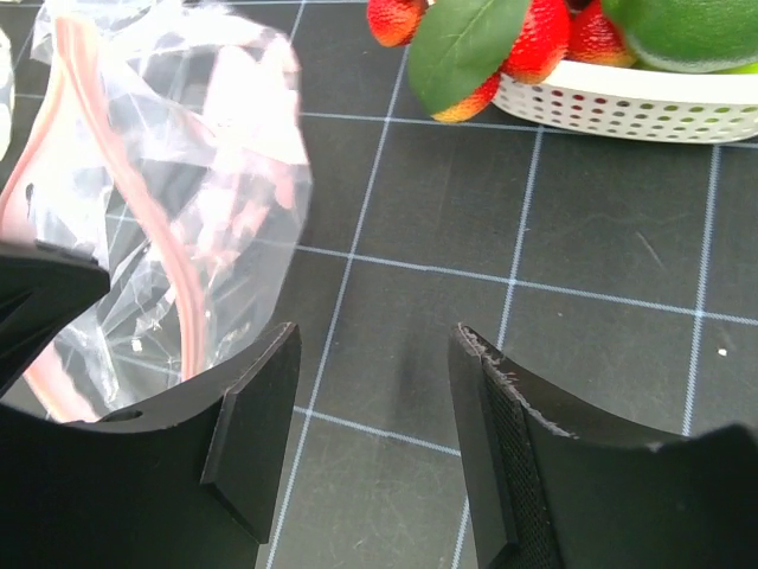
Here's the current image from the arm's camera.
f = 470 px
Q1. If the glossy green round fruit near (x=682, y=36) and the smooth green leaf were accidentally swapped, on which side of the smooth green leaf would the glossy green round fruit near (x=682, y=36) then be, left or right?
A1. left

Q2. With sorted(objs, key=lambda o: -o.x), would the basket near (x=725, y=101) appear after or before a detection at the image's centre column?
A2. before

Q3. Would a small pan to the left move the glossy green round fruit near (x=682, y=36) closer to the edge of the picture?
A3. yes

